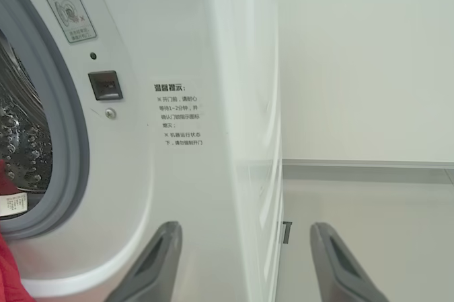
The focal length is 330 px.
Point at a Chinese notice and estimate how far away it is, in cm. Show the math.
Location: (177, 105)
Endpoints: (176, 80), (180, 149)
Span in the image = √((180 - 176)² + (149 - 80)²) = 69 px
Real span ≈ 4.7 cm
Distance from the camera = focal length × real span / span in the image = 330 × 4.7 / 69 = 22.5 cm
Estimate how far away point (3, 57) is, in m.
0.600
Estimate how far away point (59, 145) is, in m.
0.273
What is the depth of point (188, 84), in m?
0.211
